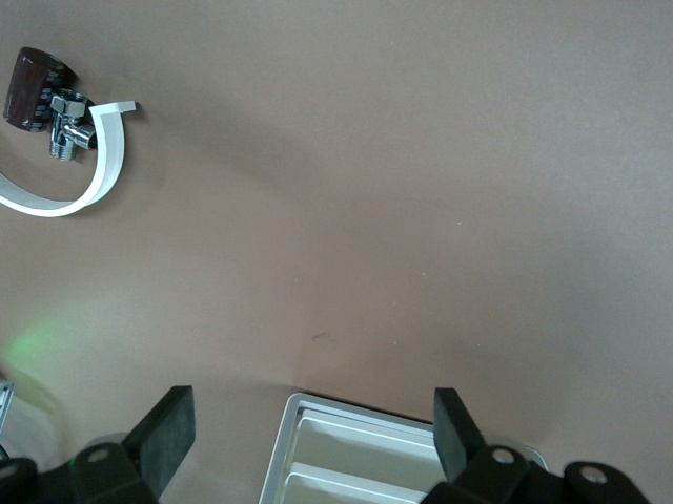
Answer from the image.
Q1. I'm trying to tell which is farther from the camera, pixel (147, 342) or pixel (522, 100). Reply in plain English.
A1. Probably pixel (147, 342).

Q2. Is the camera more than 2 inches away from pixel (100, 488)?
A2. yep

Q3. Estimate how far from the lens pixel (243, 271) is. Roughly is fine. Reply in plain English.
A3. That's 16 inches.

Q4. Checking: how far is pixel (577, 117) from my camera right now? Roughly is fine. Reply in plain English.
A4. About 12 inches from the camera.

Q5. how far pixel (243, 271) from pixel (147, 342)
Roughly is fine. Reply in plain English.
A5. Looks like 6 inches.

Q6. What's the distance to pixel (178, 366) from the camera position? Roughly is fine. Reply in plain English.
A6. About 18 inches from the camera.

